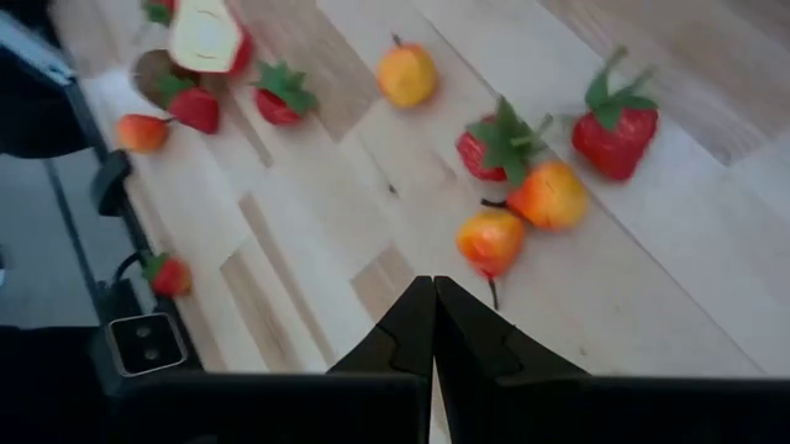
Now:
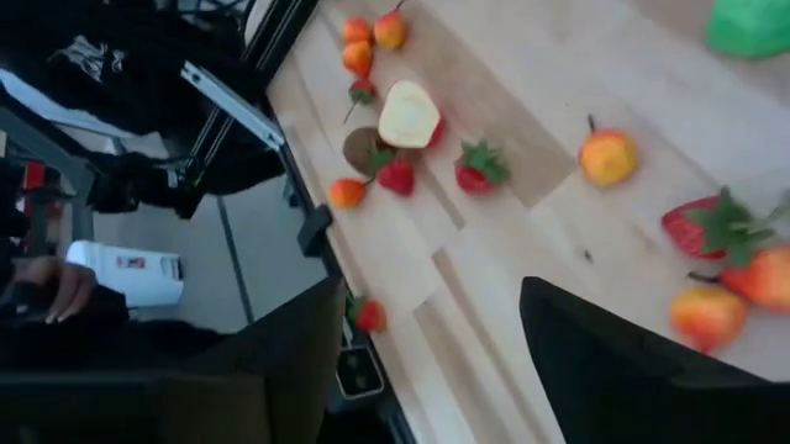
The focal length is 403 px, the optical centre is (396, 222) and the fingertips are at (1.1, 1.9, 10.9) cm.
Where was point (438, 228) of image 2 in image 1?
[246, 170]
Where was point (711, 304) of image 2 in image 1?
[490, 225]
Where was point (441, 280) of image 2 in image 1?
[249, 230]
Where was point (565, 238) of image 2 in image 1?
[372, 172]
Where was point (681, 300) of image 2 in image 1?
[467, 225]
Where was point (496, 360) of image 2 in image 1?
[305, 313]
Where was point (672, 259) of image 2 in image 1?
[468, 188]
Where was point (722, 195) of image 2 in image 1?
[501, 108]
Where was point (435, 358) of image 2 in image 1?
[242, 317]
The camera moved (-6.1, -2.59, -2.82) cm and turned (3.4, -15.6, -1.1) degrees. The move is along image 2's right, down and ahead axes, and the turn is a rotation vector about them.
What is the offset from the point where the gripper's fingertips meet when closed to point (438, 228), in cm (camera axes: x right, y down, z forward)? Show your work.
Match in image 1: (246, 170)
Lens distortion: small
Corrected for the turn = (246, 170) rotated by (-3.4, 15.6, 1.1) degrees = (363, 195)
Shift in x = 363 - 438 = -75 px
Pixels from centre = 363 - 396 = -33 px
Depth = (focal length * move right - pixels from centre * move ahead) / shift = (403 * (-6.1) - (-33) * (-2.82)) / (-75) = (-2458.3 - 93.06) / (-75) = -2551.36 / (-75) = 34.0 cm
Right of the camera = (x - centre x) * depth / focal length = (438 - 396) * 34.0 / 403 = 3.5 cm
Down from the camera = (y - centre y) * depth / focal length = (228 - 222) * 34.0 / 403 = 0.5 cm
Offset = (right, down, depth) - fingertips = (3.5, 0.5, 34.0) - (1.1, 1.9, 10.9) = (2.4, -1.4, 23.1) cm
Would the fingertips close on that exact spot? no
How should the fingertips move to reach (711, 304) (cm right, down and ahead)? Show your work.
Match in image 1: (490, 225)
Lens distortion: small
Corrected for the turn = (490, 225) rotated by (-3.4, 15.6, 1.1) degrees = (617, 254)
Shift in x = 617 - 711 = -94 px
Pixels from centre = 617 - 396 = 221 px
Depth = (focal length * move right - pixels from centre * move ahead) / shift = (403 * (-6.1) - 221 * (-2.82)) / (-94) = (-2458.3 - (-623.22)) / (-94) = -1835.08 / (-94) = 19.5 cm
Right of the camera ≈ 15.4 cm
Down from the camera ≈ 4.0 cm
Offset = (right, down, depth) - fingertips = (15.4, 4.0, 19.5) - (1.1, 1.9, 10.9) = (14.3, 2.1, 8.6) cm
Would the fingertips close on that exact spot? no
